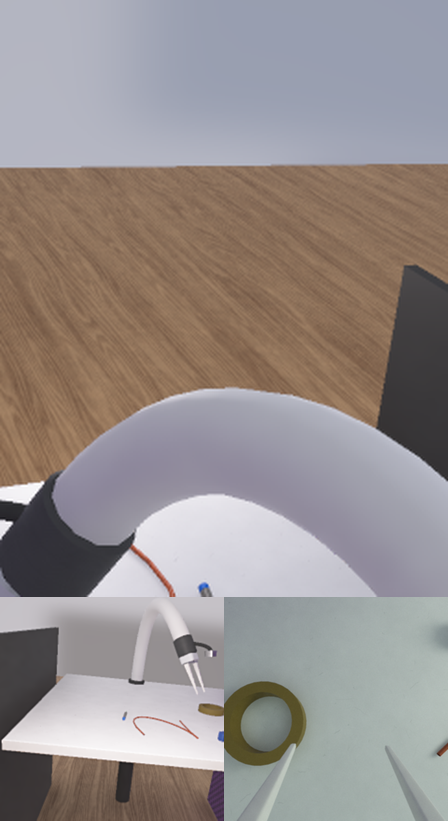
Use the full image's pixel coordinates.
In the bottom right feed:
### Along the gripper's pointing direction, would the roll of tape lie beyond a 5.7 cm advance? Return a boolean.
True

### Tell me the sideways offset of the roll of tape relative to the end effector. Round it.
13 cm left.

